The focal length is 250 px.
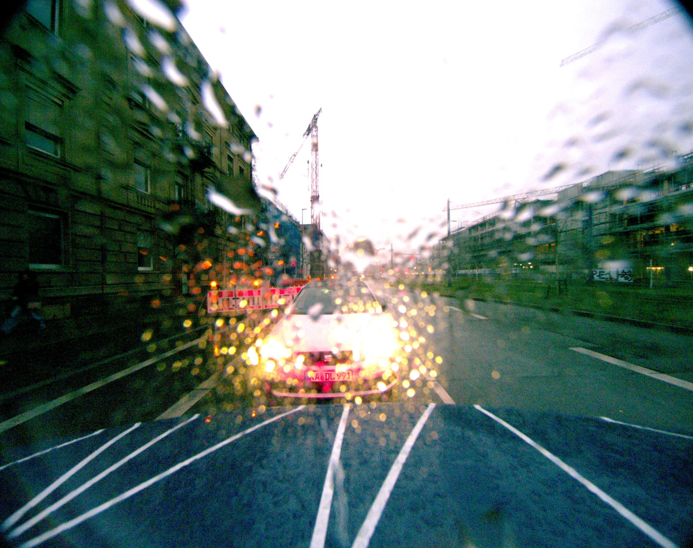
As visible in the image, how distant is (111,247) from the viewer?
32.6ft

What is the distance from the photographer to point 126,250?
34.9 feet

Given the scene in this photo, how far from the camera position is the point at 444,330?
702 centimetres

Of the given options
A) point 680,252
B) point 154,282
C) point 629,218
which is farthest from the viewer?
point 629,218

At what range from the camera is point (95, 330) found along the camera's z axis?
7.42 m

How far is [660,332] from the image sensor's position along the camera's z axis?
225 inches

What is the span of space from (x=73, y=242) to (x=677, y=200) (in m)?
60.6

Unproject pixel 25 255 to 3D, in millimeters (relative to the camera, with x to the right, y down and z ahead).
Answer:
(-9393, -540, 7455)

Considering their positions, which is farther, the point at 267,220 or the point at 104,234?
the point at 267,220

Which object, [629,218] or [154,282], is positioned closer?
[154,282]

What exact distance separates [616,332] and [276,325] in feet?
36.4

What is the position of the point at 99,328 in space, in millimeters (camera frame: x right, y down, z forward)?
(-7523, 1661, 7711)

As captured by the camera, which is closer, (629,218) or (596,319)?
(596,319)

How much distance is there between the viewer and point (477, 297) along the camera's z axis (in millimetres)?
14192

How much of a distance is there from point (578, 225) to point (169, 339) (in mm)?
69263

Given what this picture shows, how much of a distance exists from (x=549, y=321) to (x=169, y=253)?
16603 mm

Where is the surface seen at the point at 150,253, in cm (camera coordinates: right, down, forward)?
(-940, -99, 1221)

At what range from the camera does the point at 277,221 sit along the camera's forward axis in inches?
1069

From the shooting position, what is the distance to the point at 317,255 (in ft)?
118

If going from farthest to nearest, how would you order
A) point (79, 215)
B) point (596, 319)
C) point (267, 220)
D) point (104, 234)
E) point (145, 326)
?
point (267, 220) → point (104, 234) → point (79, 215) → point (145, 326) → point (596, 319)

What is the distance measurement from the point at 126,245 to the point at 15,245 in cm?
349

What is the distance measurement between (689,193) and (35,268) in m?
63.3

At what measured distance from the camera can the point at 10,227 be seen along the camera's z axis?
709 centimetres
